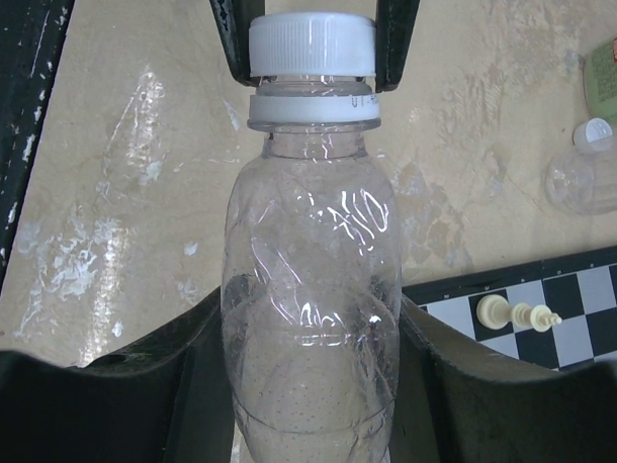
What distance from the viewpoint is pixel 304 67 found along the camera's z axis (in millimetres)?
82

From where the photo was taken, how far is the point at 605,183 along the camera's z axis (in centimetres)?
36.9

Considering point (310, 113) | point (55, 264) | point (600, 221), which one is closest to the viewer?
point (310, 113)

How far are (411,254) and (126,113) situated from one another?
23.3cm

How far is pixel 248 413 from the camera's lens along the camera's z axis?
9.6 cm

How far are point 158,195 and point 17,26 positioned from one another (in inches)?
5.50

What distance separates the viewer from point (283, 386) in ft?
0.29

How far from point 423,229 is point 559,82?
0.21m

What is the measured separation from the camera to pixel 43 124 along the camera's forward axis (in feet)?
0.86

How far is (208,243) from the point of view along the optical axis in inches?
10.98

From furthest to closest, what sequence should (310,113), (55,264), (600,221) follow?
(600,221), (55,264), (310,113)

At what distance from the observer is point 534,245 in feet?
1.13

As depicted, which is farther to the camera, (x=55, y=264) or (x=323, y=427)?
(x=55, y=264)

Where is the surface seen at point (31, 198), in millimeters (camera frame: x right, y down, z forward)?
(-178, -21, 256)

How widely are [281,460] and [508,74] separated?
0.38 metres

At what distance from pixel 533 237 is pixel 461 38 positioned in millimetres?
185

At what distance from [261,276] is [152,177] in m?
0.21

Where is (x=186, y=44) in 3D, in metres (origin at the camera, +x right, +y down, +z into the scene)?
(-0.089, -0.135, 0.290)

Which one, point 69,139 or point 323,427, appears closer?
point 323,427

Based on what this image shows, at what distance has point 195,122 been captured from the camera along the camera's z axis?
0.29m

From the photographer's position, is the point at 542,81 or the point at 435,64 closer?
the point at 435,64

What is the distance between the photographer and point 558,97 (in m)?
0.37

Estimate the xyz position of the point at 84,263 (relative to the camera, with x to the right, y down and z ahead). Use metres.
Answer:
(-0.146, 0.021, 0.259)
